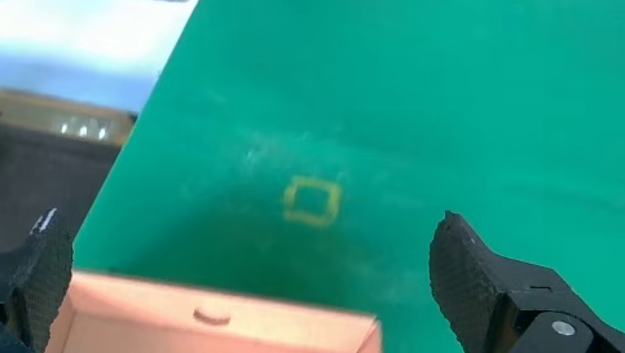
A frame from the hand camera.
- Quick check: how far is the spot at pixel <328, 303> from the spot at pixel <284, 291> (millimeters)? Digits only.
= 29
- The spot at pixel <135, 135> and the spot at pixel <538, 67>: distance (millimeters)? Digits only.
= 363
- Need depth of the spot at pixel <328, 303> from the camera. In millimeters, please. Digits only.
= 366
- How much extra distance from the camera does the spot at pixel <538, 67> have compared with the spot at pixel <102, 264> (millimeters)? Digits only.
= 185
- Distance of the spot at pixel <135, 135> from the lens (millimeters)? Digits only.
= 433
